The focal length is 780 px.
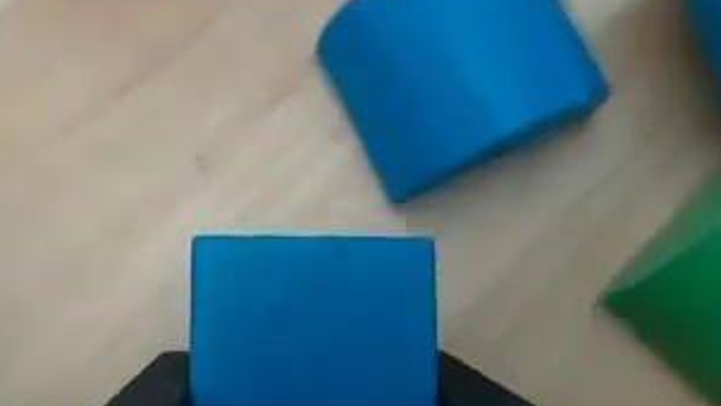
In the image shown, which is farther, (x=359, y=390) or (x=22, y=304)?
(x=22, y=304)

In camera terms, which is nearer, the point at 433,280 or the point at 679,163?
the point at 433,280

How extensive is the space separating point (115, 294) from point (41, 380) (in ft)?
0.063

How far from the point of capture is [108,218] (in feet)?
0.417

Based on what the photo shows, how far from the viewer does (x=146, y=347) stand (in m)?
0.124

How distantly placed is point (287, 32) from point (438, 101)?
34 millimetres

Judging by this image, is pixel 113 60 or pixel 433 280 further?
pixel 113 60

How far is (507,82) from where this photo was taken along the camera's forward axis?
11.7 cm

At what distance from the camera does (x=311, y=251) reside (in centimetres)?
9.3

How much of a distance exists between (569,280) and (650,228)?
0.054ft

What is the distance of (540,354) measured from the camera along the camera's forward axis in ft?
0.436

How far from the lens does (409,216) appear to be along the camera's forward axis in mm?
134

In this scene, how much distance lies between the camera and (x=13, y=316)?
12.2cm

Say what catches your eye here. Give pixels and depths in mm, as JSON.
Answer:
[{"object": "blue half-round", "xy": [459, 58], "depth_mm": 118}, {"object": "blue cube", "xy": [311, 333], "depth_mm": 91}]

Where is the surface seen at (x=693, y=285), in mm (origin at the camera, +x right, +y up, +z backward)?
(47, -12, -120)

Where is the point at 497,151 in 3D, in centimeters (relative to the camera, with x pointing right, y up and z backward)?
(2.0, 0.8, -12.6)

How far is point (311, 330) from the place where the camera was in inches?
3.59

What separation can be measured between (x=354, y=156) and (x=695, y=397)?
2.67 inches
